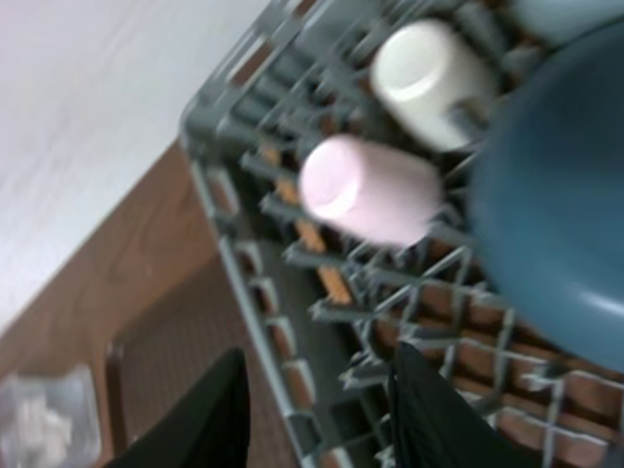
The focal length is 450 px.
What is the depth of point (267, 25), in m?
0.43
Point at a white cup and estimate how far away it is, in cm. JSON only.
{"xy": [431, 75], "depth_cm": 28.6}
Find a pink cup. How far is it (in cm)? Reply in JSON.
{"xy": [371, 189], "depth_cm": 28.2}
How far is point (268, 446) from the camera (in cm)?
44.1
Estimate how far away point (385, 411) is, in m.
0.37
